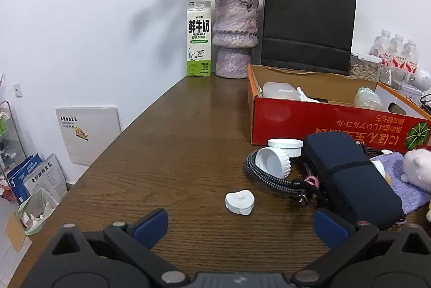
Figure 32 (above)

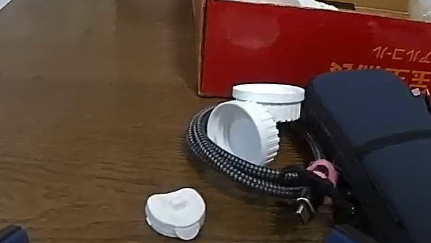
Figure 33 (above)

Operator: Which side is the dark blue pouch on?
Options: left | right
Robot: right
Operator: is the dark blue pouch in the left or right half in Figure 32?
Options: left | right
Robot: right
